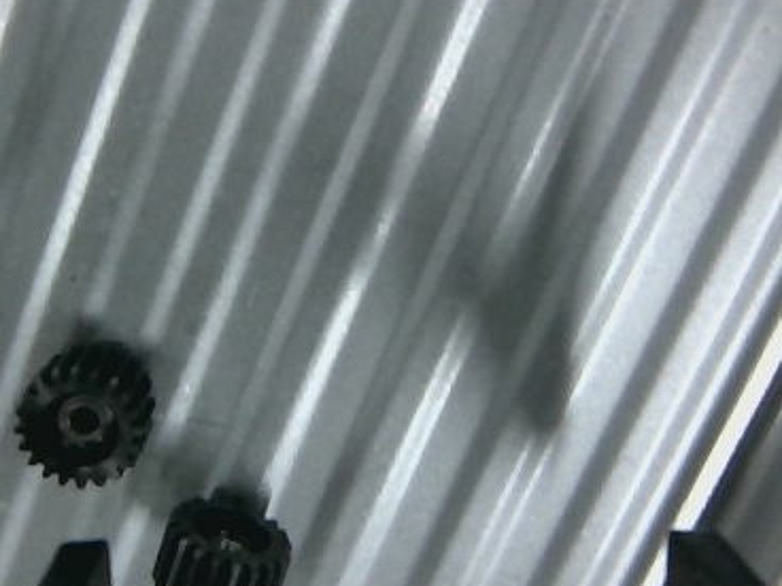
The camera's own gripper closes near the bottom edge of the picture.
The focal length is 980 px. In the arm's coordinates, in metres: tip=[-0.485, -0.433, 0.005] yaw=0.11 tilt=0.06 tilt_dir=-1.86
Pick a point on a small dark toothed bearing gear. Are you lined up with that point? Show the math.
Small dark toothed bearing gear: pixel (86, 410)
Going straight down, the gripper lands at: (381, 531)
Error right in the image: about -0.048 m
Error up in the image: about 0.026 m
Image right, in the arm's axes = (cos(yaw), sin(yaw)) = (cos(0.11), sin(0.11)) = (0.994, 0.110)
Image up, in the arm's axes = (-sin(yaw), cos(yaw)) = (-0.110, 0.994)
Move = error right * image right + error up * image up = -0.048 * (0.994, 0.110) + 0.026 * (-0.110, 0.994) = (-0.051, 0.021) m
Target = tip + move = (-0.485, -0.433) + (-0.051, 0.021) = (-0.536, -0.412) m
Length of the move = sqrt((-0.051)^2 + 0.021^2) = 0.055 m
Lined up (within 0.02 m)? 0.055 >= 0.02, so no
